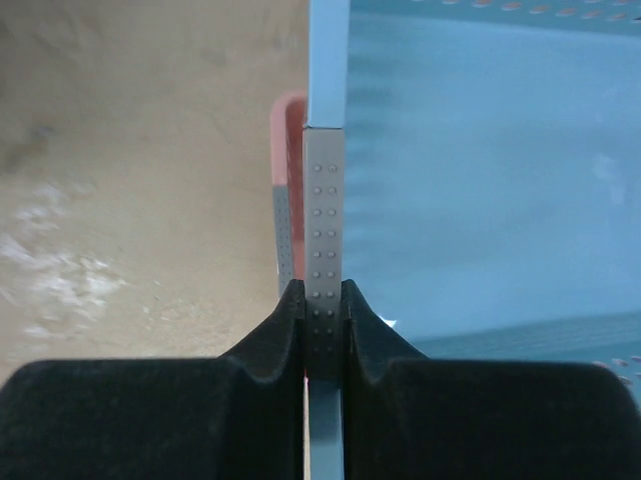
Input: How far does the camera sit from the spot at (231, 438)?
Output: 1.7 inches
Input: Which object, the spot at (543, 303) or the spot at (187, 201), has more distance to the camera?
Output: the spot at (187, 201)
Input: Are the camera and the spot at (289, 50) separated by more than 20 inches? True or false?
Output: false
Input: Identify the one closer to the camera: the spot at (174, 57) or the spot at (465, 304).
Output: the spot at (465, 304)
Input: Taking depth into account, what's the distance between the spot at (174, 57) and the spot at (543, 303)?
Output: 13.8 inches
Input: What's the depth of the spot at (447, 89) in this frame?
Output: 8.7 inches
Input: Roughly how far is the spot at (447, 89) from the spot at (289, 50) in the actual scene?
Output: 7.4 inches
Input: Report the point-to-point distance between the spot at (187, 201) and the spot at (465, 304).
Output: 9.6 inches
